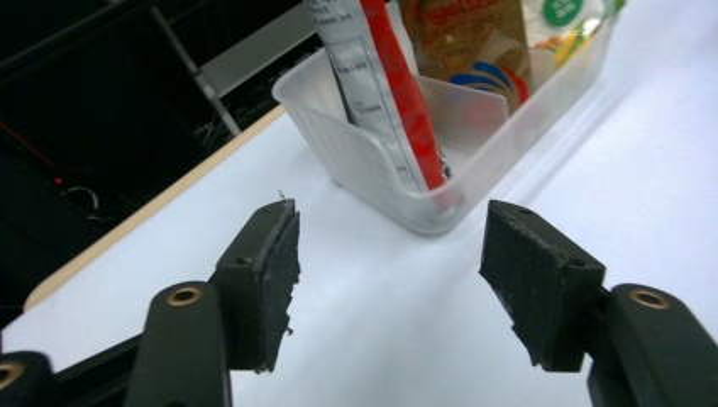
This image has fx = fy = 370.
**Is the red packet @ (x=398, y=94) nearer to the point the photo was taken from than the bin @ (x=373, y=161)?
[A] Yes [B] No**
[A]

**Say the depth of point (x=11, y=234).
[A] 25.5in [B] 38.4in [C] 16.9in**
[B]

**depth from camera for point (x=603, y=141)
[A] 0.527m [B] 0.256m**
[B]

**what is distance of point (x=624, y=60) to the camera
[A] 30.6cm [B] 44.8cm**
[A]

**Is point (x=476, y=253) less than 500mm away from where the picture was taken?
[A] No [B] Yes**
[B]

